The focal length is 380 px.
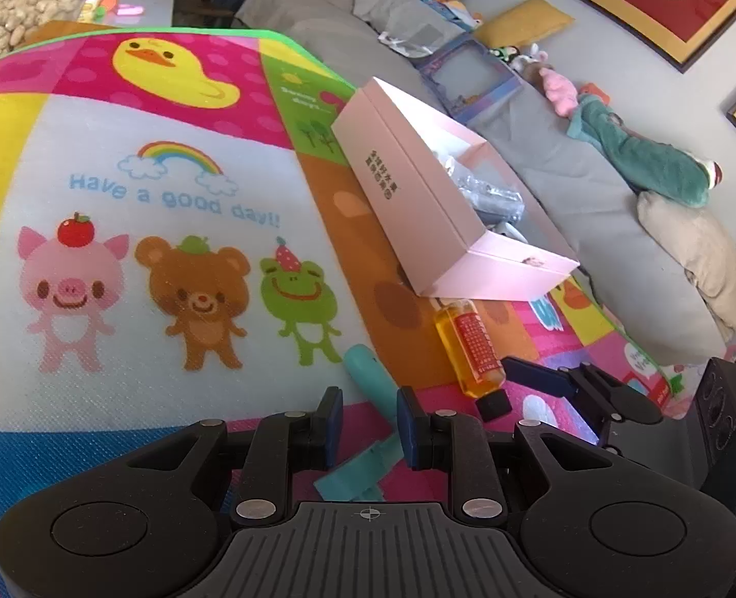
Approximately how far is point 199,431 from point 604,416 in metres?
0.227

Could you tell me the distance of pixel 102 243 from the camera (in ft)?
0.461

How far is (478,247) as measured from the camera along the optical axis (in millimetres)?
238

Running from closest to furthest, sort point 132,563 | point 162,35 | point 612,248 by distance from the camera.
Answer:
point 132,563, point 162,35, point 612,248

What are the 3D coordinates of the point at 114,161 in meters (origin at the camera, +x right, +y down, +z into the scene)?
(-0.138, -0.076, 0.166)

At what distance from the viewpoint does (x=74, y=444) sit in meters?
0.094

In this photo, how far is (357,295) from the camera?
230 mm

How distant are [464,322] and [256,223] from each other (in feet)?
0.459

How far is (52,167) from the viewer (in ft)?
0.450

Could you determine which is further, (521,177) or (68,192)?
(521,177)

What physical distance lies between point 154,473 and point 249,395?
0.286 ft

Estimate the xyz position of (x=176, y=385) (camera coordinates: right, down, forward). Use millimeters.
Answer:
(-74, 33, 133)

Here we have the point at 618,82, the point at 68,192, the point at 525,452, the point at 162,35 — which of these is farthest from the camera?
the point at 618,82

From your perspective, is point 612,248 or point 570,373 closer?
point 570,373

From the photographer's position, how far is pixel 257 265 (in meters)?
0.195

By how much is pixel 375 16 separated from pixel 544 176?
133.6 centimetres

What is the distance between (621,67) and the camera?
3.304 feet

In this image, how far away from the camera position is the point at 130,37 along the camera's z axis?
240 mm

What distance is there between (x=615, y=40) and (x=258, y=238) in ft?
5.338

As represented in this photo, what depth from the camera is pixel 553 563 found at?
0.043 m

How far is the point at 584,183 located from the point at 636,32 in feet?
2.591

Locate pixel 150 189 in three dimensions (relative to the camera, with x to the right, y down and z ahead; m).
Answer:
(-0.115, -0.058, 0.174)

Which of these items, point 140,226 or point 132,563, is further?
point 140,226
